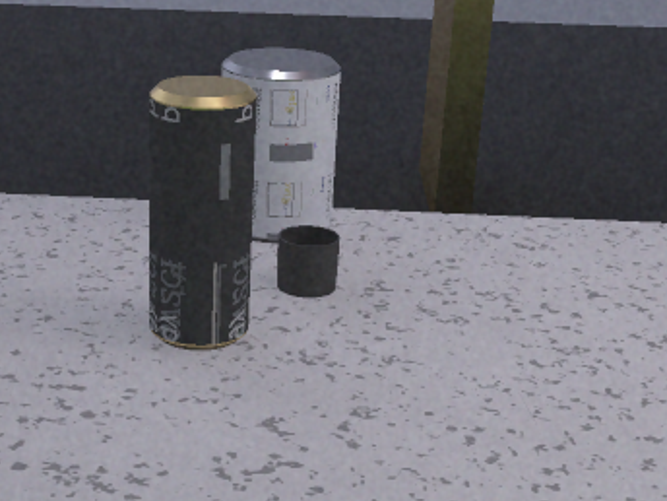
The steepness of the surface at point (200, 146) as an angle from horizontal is 90°.
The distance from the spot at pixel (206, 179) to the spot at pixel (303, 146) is 0.176 m.
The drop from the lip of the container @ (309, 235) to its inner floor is 0.024 m.
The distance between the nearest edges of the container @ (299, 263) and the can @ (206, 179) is 0.047 m.
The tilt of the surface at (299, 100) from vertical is 0°.
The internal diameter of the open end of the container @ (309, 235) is 0.033 m.
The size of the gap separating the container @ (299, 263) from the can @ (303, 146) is 0.050 m.
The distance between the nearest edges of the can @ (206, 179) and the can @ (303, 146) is 0.113 m.
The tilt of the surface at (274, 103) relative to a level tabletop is 90°.
